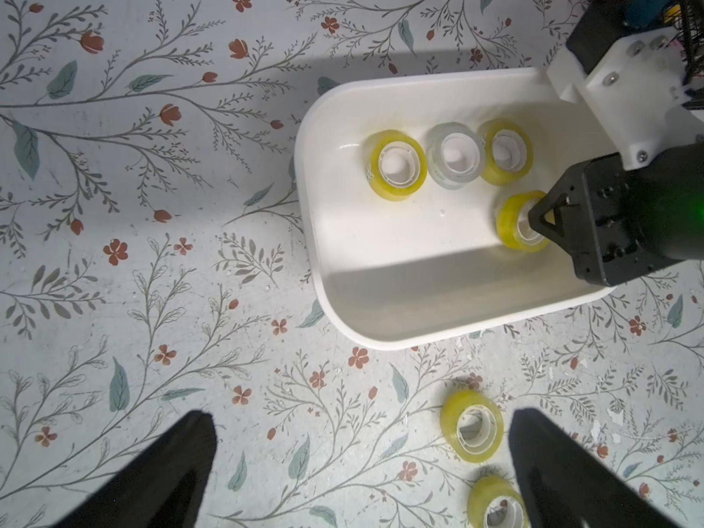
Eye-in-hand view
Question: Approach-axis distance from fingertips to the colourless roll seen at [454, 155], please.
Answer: approx. 22.2 cm

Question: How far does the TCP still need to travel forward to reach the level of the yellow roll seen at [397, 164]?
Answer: approx. 21.0 cm

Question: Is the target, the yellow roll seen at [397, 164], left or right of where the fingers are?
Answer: right

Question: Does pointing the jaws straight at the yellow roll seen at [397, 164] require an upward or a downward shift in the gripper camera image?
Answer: up

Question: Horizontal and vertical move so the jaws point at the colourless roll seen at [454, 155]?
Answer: right: 8.5 cm, up: 3.0 cm

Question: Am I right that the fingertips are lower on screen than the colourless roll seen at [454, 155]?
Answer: yes

